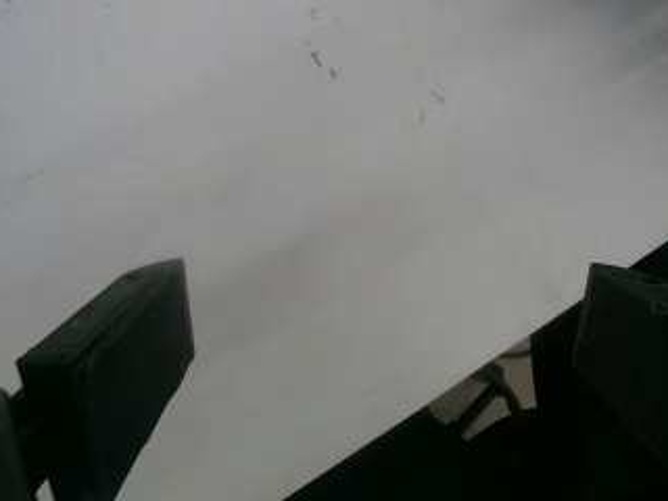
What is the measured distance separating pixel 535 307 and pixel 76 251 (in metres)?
0.209

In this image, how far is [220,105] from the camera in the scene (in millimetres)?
196

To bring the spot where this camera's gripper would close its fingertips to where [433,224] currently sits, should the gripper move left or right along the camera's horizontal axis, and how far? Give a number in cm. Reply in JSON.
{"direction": "right", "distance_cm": 3.7}

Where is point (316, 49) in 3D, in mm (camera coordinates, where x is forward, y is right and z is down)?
(206, -8, -92)

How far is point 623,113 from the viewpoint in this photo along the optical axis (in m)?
0.238

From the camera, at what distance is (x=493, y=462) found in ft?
1.128

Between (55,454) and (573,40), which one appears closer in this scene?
(55,454)

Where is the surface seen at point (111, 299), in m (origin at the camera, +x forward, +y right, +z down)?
(0.079, -0.039, 0.009)

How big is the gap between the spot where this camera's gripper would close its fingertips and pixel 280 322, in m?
0.094

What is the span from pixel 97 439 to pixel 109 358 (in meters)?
0.011

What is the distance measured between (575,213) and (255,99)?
0.167 metres

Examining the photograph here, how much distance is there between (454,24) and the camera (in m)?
0.220

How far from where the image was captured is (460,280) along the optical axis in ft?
0.707

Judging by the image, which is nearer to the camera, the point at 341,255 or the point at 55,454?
the point at 55,454

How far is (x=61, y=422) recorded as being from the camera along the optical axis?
6.0 centimetres

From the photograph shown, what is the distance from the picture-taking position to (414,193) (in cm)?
21.2

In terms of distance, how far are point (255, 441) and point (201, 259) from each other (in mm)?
81

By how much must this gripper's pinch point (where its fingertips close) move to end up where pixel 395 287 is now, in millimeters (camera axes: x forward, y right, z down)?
(95, 18, 9)

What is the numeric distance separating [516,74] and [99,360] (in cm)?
23.0

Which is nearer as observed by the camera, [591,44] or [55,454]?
[55,454]

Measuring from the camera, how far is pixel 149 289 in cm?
8.1

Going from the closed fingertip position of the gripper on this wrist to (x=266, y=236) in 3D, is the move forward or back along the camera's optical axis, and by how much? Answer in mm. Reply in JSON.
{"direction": "forward", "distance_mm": 84}

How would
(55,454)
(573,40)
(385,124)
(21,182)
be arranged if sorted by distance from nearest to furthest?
(55,454), (21,182), (385,124), (573,40)

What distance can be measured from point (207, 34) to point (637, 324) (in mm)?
193

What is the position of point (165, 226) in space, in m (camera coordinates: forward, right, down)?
(0.190, -0.070, -0.010)

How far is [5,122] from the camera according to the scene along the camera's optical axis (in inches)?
7.04

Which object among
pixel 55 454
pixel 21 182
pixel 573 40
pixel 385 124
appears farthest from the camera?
pixel 573 40
